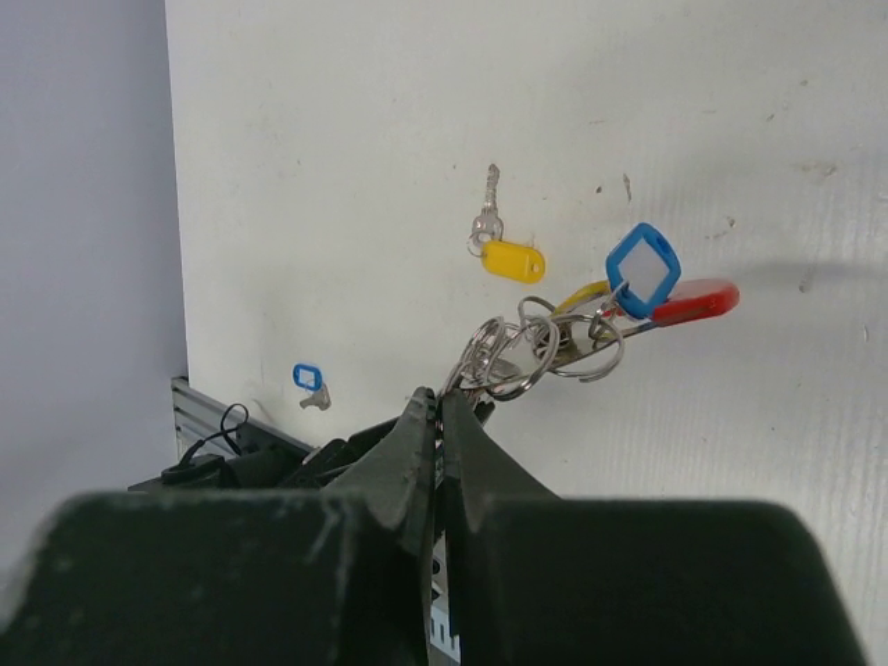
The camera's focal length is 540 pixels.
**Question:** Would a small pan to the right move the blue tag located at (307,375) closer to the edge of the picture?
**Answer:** yes

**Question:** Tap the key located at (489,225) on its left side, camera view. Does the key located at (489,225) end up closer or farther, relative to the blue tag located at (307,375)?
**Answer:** farther

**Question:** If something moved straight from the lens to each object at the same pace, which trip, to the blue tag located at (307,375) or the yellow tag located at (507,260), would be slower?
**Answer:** the blue tag

